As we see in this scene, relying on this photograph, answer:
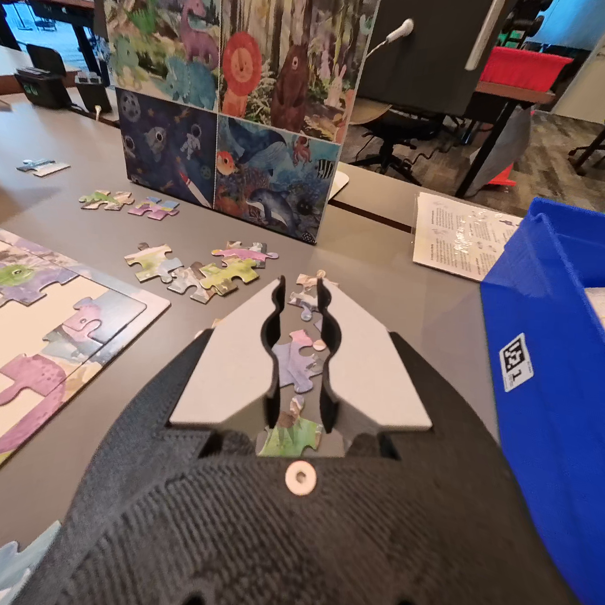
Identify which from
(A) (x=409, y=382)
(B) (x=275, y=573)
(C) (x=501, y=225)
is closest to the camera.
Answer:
(B) (x=275, y=573)

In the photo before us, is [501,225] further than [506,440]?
Yes

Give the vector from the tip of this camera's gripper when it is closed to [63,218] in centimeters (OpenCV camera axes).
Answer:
(-28.9, -8.7, 15.4)

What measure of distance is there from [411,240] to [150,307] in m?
0.33

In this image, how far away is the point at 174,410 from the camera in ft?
0.22

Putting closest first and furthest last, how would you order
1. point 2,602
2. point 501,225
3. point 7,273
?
point 2,602 → point 7,273 → point 501,225

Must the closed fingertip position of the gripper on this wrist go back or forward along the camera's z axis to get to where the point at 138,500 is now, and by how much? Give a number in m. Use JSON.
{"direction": "back", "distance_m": 0.106}

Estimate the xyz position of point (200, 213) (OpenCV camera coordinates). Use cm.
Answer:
(-13.8, -12.1, 34.6)

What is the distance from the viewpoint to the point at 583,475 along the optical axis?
0.12 metres

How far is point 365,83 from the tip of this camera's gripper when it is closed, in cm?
24.4

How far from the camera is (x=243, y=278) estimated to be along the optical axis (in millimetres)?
271

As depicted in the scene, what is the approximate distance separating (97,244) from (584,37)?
7.25m

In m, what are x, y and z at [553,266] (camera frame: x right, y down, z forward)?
(0.181, -0.026, 0.184)

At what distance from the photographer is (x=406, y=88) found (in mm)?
253

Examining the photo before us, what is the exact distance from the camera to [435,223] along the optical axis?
390mm

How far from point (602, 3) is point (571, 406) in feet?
23.51

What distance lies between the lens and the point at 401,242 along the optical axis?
0.35 meters

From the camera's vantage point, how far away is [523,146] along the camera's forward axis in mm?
1497

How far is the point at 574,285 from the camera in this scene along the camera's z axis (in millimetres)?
159

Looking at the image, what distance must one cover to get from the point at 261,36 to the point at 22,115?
22.91 inches

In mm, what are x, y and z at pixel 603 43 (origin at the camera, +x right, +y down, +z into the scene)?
(4730, -4067, 3988)

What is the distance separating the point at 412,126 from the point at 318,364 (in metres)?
2.08

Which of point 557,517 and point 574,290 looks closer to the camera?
point 557,517

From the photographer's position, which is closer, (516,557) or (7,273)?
(516,557)

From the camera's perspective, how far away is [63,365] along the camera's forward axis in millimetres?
192

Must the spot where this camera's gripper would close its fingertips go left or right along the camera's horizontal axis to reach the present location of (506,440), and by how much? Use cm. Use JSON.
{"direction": "right", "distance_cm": 14.7}
